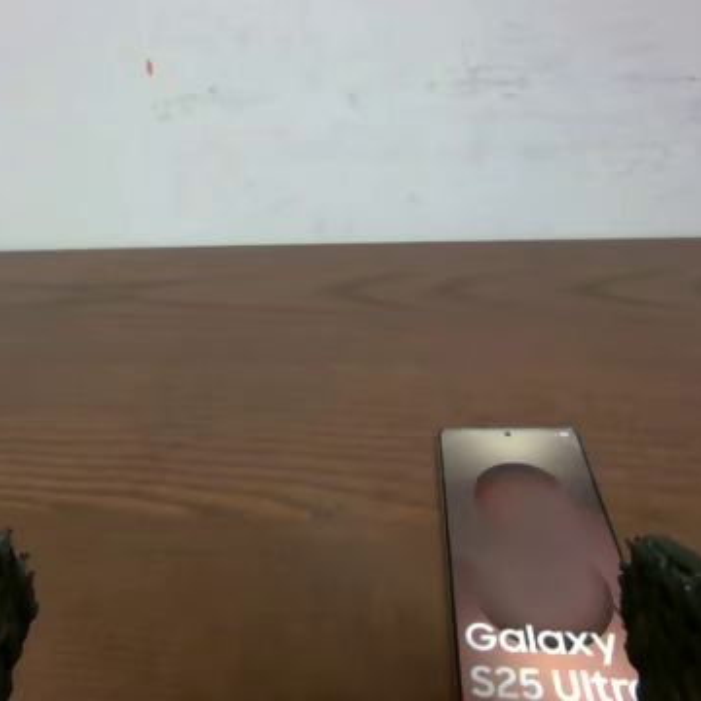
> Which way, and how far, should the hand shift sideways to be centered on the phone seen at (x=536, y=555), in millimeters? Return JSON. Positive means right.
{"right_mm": 101}
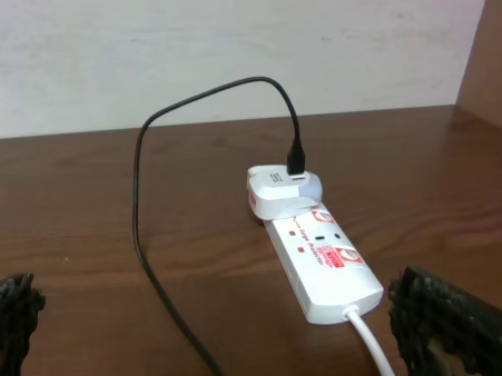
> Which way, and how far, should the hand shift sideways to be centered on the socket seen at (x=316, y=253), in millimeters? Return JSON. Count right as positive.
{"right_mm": 91}
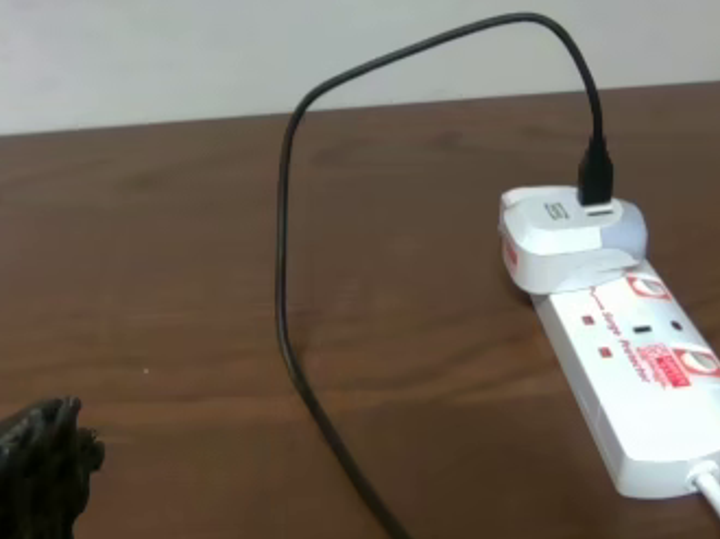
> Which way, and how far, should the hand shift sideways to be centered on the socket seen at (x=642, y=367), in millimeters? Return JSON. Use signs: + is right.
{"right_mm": 93}
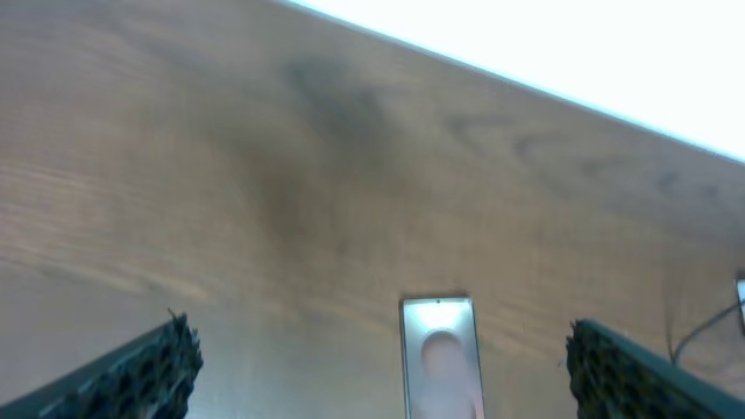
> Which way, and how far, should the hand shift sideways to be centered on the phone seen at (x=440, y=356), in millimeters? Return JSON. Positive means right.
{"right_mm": 62}
